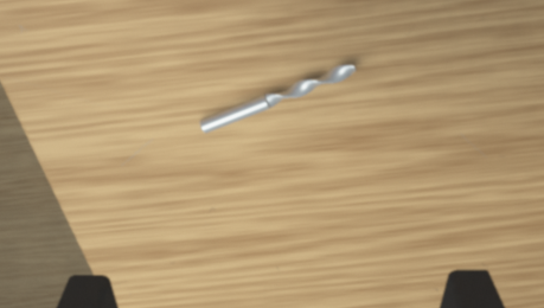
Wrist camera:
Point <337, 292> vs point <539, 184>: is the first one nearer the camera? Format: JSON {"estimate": false}
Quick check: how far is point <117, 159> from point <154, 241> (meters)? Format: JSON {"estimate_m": 0.051}
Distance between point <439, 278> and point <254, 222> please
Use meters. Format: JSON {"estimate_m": 0.104}
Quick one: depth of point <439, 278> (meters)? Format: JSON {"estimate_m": 0.312}
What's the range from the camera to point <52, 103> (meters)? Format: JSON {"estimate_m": 0.235}
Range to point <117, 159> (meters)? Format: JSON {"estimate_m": 0.254}
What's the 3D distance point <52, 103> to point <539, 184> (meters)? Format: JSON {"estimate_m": 0.208}
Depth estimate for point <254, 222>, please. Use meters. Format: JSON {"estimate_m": 0.281}
